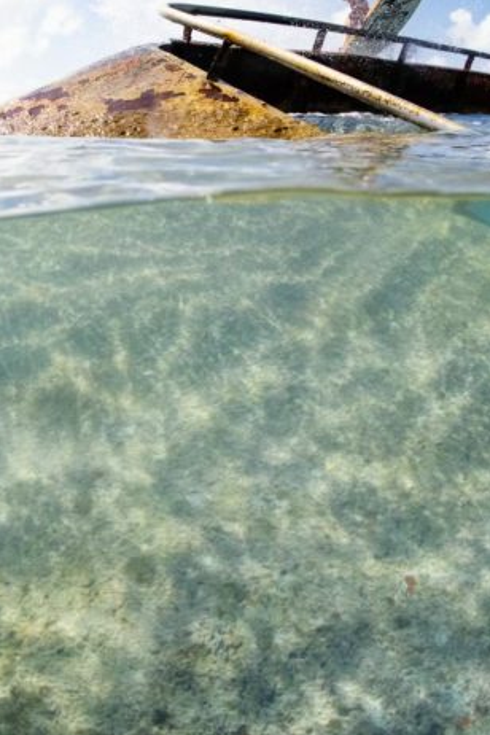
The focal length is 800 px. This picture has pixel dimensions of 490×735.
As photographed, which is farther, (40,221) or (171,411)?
(40,221)

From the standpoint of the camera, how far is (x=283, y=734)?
3665mm

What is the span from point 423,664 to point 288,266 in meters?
2.99

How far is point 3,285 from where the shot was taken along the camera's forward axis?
5.55 m

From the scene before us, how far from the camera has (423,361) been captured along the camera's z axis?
5.20 metres

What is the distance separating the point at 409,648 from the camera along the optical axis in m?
3.91

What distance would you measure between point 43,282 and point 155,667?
9.16ft

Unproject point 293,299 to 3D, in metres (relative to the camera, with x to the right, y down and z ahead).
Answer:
(0.34, -0.49, 5.55)

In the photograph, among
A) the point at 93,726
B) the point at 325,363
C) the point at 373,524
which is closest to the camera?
the point at 93,726

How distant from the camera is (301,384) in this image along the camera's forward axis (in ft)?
16.3

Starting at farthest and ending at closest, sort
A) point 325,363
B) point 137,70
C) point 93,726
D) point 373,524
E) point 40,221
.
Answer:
point 137,70 > point 40,221 > point 325,363 > point 373,524 > point 93,726

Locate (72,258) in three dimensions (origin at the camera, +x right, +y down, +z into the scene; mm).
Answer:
(-1289, -836, 5922)

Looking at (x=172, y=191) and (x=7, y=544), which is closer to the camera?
(x=7, y=544)

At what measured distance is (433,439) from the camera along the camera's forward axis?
15.6 ft

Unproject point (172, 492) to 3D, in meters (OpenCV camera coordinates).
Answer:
(-0.38, 0.62, 4.40)

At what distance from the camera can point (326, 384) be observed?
196 inches

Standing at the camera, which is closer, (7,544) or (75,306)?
(7,544)

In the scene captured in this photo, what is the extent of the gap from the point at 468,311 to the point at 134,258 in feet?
8.03

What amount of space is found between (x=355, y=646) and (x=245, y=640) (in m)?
0.50

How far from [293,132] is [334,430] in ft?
15.6

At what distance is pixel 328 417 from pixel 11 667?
6.78 ft

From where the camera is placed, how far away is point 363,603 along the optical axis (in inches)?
159

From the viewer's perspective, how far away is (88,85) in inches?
381
